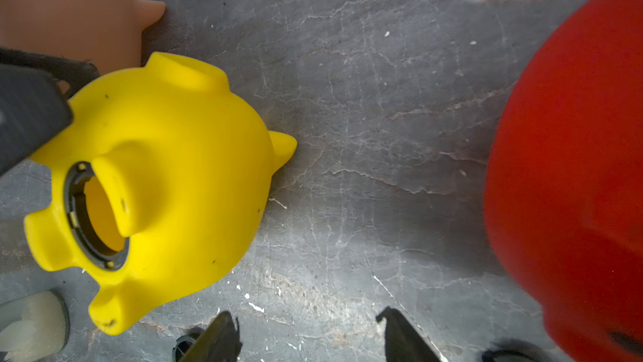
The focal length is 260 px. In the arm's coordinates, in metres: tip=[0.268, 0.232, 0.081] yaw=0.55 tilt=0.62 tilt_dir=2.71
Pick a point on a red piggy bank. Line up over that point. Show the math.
Red piggy bank: pixel (593, 185)
Spot straight below the gripper: (352, 267)
Error right in the image ~ 0.072 m
Error up in the image ~ 0.047 m
Image right, in the arm's axes = (cos(yaw), sin(yaw)) = (cos(0.55), sin(0.55)) = (0.853, 0.523)
Image up, in the arm's axes = (-sin(yaw), cos(yaw)) = (-0.523, 0.853)
Move = error right * image right + error up * image up = 0.072 * (0.853, 0.523) + 0.047 * (-0.523, 0.853) = (0.037, 0.078) m
New position = tip + move = (0.268, 0.232) + (0.037, 0.078) = (0.305, 0.310) m
Distance to move = sqrt(0.037**2 + 0.078**2) = 0.086 m
Already lined up (within 0.02 m)? 0.086 >= 0.02, so no
